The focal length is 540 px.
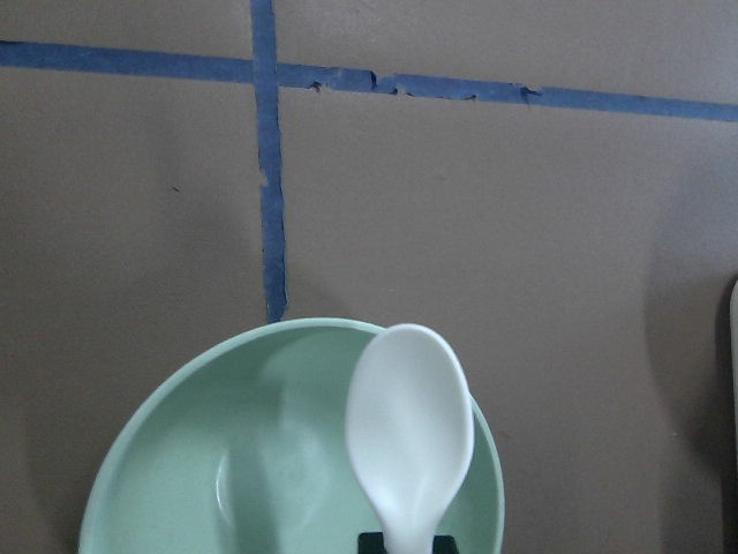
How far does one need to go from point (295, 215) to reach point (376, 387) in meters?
0.099

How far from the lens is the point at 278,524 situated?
0.206 meters

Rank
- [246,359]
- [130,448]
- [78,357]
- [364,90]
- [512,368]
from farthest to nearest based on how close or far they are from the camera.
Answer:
[512,368], [364,90], [78,357], [246,359], [130,448]

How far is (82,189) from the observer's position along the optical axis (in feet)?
0.650

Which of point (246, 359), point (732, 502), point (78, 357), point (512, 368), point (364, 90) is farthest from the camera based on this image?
point (732, 502)

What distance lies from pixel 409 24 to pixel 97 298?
6.97 inches

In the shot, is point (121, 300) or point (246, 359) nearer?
point (246, 359)

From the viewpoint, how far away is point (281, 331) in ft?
0.547

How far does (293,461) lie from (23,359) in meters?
0.104

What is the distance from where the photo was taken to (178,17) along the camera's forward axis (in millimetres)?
211

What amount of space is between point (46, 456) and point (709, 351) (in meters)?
0.326

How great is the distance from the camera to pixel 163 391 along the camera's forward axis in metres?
0.154

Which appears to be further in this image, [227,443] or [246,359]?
[227,443]

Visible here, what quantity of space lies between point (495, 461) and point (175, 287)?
0.446 ft

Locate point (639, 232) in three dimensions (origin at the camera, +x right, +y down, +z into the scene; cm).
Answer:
(14.4, -2.5, 28.6)

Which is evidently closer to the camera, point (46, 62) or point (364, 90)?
point (46, 62)

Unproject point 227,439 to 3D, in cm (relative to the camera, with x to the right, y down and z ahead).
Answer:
(-5.3, 6.0, 20.2)

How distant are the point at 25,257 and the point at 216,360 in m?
0.089

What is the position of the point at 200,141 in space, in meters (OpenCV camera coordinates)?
(-0.067, -0.055, 0.212)

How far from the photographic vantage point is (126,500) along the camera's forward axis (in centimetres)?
16.1

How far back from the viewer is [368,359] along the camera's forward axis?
0.502ft

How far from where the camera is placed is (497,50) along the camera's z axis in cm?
25.9

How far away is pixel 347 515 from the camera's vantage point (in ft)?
0.703
